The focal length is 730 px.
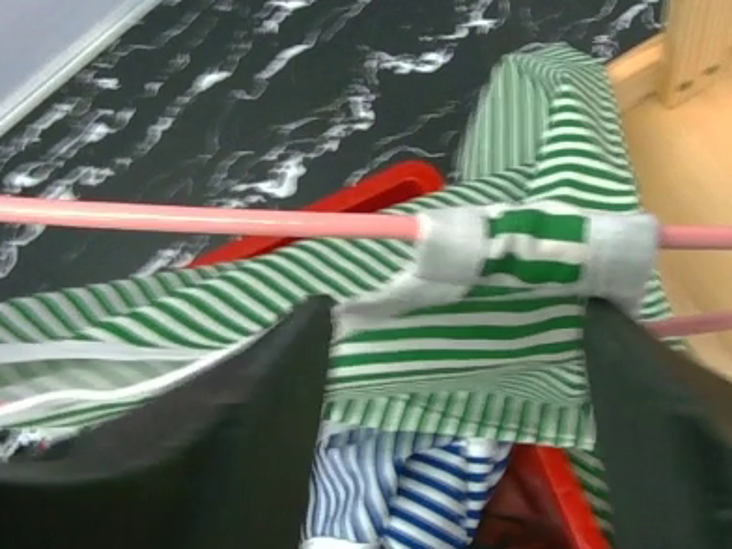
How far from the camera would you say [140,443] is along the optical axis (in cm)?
8.0

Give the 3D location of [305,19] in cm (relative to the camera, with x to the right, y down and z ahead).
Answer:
(-5.1, -21.9, 62.5)

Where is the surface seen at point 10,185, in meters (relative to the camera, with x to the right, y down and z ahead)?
(-0.304, -0.078, 0.669)

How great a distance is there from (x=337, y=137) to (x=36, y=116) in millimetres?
291

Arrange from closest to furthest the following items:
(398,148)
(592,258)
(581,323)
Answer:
(592,258), (581,323), (398,148)

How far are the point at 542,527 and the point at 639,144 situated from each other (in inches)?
10.44

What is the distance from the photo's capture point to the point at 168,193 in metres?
0.614

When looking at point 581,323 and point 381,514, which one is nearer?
point 581,323

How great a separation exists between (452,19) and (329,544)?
0.407m

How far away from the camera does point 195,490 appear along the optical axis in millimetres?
78

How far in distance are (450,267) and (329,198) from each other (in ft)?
1.128

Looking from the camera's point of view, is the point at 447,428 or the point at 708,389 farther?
the point at 447,428

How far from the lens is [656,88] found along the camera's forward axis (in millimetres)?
486

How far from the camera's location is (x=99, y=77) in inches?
26.62

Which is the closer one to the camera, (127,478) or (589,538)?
(127,478)

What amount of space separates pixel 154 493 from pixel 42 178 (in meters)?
0.653

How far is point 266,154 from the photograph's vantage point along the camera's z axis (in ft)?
1.956

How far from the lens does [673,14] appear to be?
0.401 meters

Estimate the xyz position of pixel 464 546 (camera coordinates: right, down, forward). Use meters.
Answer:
(0.050, 0.136, 0.373)

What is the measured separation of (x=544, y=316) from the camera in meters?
0.166

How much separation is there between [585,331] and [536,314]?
0.100ft

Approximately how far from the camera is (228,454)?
8.8 cm

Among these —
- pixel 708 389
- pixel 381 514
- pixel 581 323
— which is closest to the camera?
pixel 708 389
